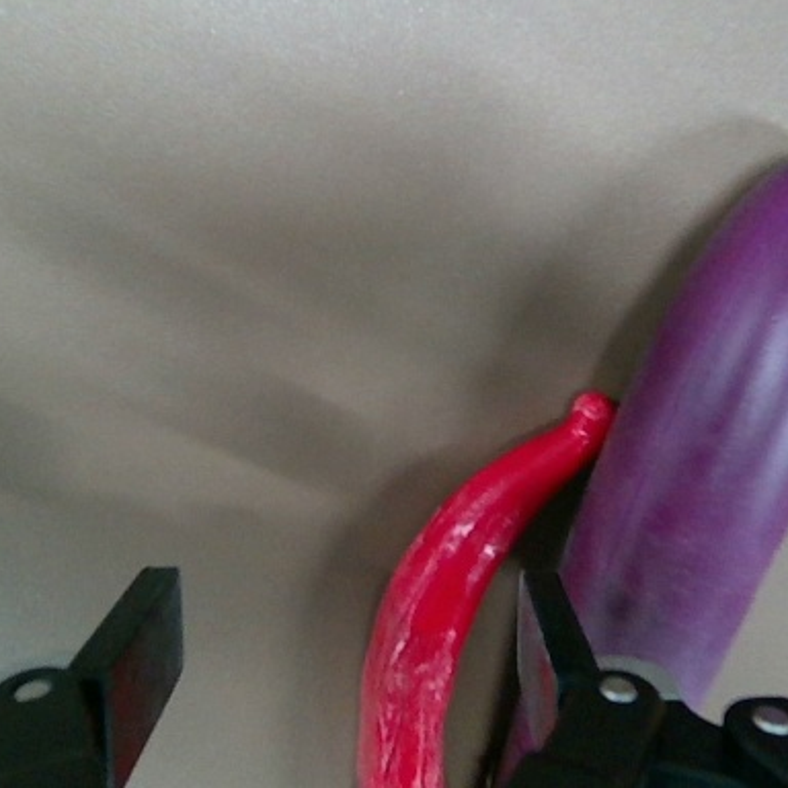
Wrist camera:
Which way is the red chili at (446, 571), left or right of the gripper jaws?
The red chili at (446, 571)? right.
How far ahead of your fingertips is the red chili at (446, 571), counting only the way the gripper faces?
Around 1.4 centimeters forward.
